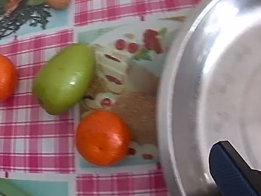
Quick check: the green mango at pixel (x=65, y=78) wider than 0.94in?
Yep.
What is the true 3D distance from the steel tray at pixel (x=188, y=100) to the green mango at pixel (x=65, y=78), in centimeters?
Taking depth into account, the steel tray at pixel (x=188, y=100) and the green mango at pixel (x=65, y=78) are 9cm apart.
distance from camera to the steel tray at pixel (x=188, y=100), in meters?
Relative to the camera, the steel tray at pixel (x=188, y=100) sits at a depth of 0.16m.
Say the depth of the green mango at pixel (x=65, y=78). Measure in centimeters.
Along the camera's viewing axis, the green mango at pixel (x=65, y=78) is 17cm out.
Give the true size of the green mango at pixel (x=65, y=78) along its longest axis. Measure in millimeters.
At its longest, the green mango at pixel (x=65, y=78) measures roughly 55mm.
